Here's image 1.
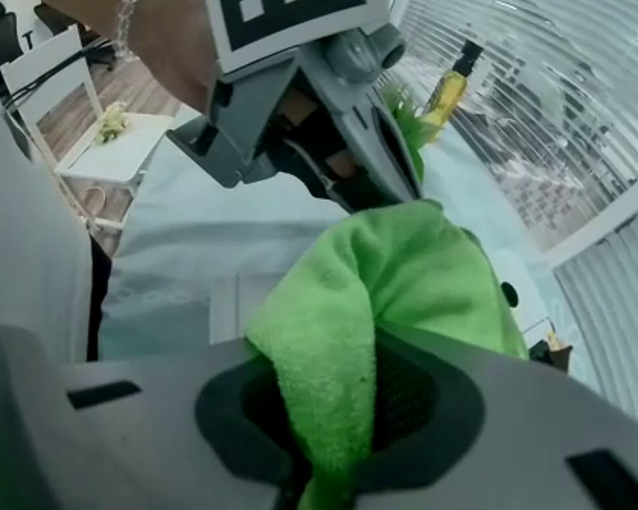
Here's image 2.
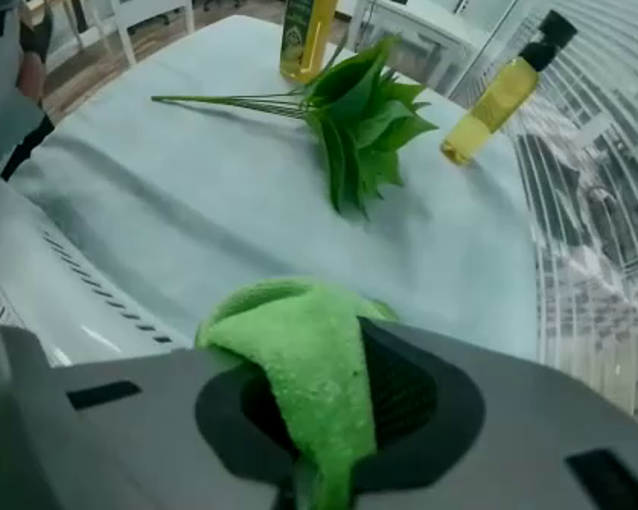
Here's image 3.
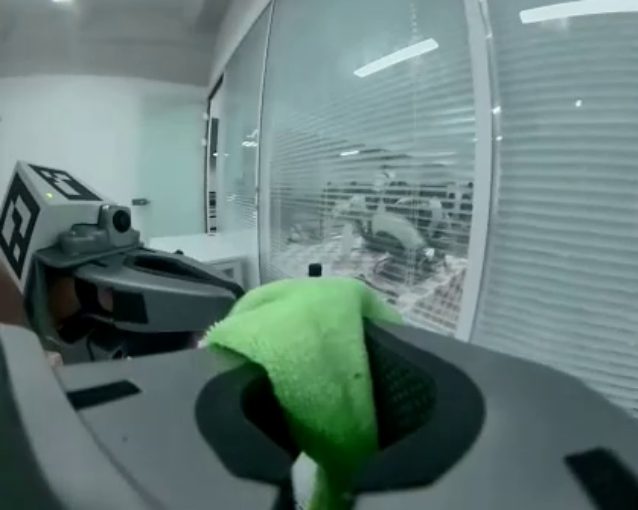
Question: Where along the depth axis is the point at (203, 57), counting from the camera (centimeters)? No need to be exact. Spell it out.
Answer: Two hundred twenty-three centimetres

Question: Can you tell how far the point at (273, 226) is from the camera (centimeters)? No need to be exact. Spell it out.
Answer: One hundred fourteen centimetres

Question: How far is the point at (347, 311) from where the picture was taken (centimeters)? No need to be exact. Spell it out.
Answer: Nine centimetres

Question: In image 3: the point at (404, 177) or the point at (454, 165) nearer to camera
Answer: The point at (454, 165)

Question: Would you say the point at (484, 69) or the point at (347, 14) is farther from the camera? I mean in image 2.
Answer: The point at (347, 14)

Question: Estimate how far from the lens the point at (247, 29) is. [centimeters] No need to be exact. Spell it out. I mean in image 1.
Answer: Five centimetres

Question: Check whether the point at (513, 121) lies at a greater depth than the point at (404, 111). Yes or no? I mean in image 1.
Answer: Yes

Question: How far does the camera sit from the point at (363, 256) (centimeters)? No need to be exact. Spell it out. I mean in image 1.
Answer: Eleven centimetres

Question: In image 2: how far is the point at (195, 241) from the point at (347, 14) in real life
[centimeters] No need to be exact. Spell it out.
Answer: Three hundred thirty-three centimetres

